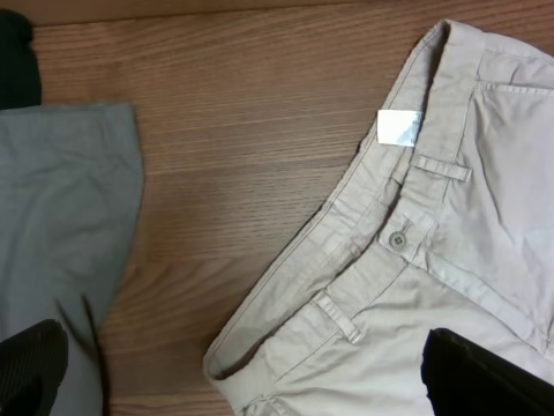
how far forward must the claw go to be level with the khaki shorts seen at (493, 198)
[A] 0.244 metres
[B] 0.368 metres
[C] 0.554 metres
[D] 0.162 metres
[A]
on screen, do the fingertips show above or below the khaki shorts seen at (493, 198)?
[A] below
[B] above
[A]
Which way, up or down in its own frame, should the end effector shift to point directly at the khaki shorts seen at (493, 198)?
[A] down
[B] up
[A]
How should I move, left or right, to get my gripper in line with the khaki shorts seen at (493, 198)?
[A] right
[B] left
[A]
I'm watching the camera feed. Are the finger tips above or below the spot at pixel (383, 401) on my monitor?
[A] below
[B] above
[B]
